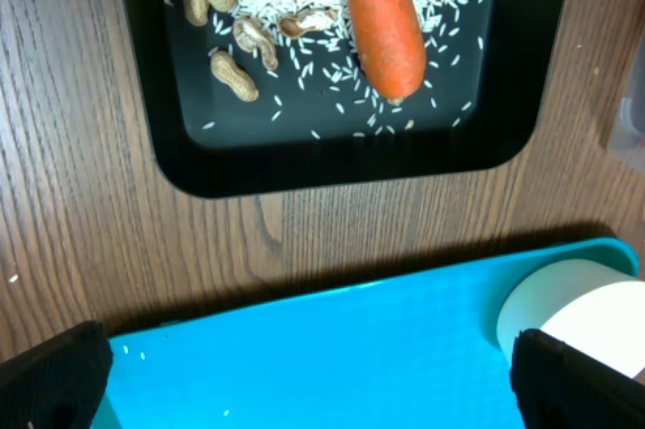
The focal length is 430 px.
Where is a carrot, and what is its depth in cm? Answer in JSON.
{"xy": [384, 17], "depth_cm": 18.7}
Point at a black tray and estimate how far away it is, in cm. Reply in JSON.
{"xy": [256, 155], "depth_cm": 22.9}
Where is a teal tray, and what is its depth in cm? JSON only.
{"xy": [372, 355], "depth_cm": 32.3}
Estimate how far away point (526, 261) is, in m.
0.307
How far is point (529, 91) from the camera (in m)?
0.212
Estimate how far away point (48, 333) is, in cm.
26.2
